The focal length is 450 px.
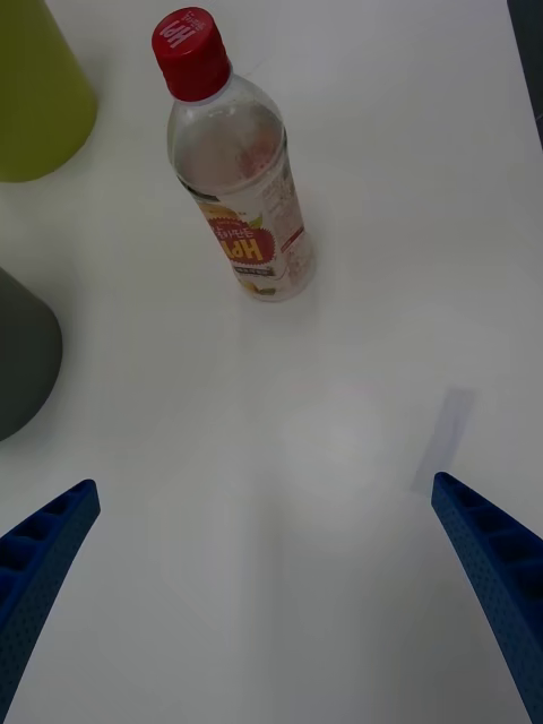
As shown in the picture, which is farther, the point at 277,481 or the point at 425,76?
the point at 425,76

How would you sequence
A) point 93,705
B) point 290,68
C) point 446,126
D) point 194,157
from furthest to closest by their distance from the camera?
point 290,68, point 446,126, point 93,705, point 194,157

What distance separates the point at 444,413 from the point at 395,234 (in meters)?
0.153

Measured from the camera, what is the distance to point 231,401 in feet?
1.174

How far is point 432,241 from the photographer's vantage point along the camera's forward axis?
1.181 feet

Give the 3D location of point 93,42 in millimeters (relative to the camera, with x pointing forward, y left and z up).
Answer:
(527, 212, 386)

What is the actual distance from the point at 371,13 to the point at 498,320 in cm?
35.1

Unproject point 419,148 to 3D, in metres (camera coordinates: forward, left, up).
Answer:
(0.388, -0.131, 0.190)

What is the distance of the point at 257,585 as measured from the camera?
31.3cm

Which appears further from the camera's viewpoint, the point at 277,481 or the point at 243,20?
the point at 243,20

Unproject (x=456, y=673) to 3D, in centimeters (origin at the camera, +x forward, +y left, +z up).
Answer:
(27.4, -11.6, -19.2)

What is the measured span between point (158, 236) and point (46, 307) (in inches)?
4.79

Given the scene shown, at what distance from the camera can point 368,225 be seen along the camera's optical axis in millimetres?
377

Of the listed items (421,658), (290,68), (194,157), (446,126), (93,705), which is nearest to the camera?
(194,157)

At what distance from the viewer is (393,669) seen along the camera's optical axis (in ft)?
0.924

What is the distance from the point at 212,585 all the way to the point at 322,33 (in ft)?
1.731

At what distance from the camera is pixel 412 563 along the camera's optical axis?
0.972 ft

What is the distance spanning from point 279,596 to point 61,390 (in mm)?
252

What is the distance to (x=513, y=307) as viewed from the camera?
331 mm

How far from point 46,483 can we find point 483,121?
1.593 ft

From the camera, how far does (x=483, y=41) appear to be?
40.6 cm

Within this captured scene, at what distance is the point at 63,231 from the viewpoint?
0.450 m

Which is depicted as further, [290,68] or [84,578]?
[290,68]
